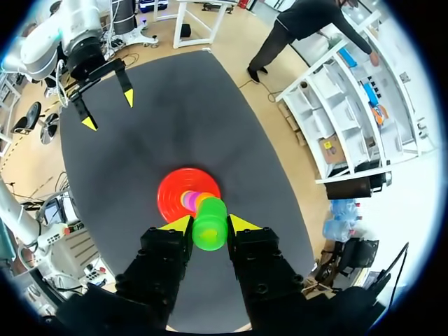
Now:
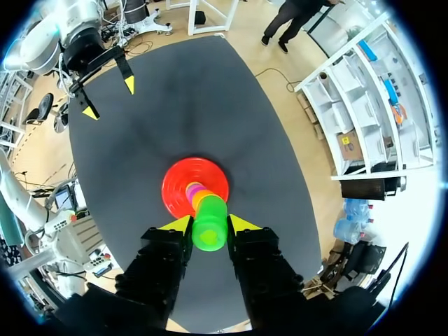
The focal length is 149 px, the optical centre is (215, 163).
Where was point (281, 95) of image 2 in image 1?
[263, 105]
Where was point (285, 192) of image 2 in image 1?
[273, 196]
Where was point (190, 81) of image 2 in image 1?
[181, 94]
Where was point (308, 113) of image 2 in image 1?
[289, 121]
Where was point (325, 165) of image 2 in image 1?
[309, 170]
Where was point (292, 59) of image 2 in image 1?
[273, 69]
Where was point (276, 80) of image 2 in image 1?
[258, 91]
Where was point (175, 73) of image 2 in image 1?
[166, 86]
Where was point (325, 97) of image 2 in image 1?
[306, 105]
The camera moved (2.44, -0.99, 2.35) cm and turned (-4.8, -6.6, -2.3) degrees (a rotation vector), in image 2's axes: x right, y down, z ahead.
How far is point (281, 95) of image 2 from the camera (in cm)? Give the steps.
Same point in image 1: (263, 105)
Lens distortion: too large to triangulate
Estimated depth ≈ 132.1 cm
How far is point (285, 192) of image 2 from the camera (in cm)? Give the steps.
Same point in image 1: (273, 196)
Lens distortion: too large to triangulate
Estimated depth ≈ 41.8 cm
